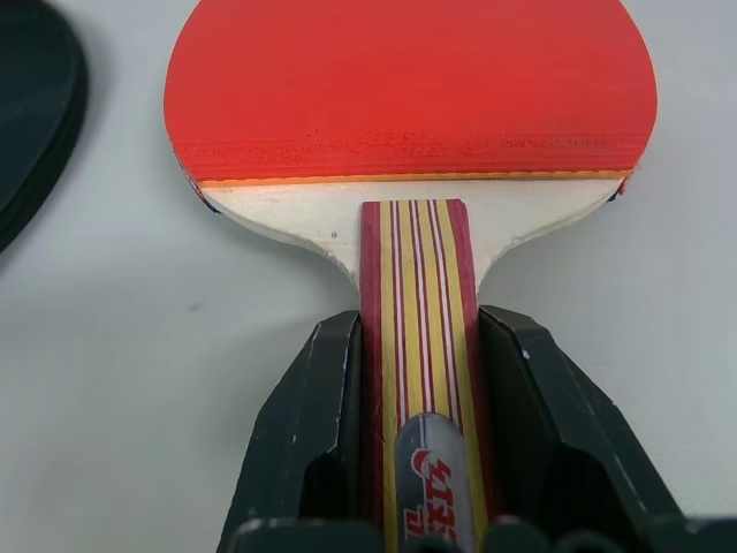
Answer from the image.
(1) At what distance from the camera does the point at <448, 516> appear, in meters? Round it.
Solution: 0.07
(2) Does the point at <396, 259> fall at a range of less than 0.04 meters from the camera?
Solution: No.
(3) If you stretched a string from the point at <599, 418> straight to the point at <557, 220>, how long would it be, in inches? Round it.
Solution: 2
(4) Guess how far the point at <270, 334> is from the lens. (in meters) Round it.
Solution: 0.12
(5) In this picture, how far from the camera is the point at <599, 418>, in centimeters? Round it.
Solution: 6
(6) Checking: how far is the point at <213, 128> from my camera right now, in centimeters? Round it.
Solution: 12
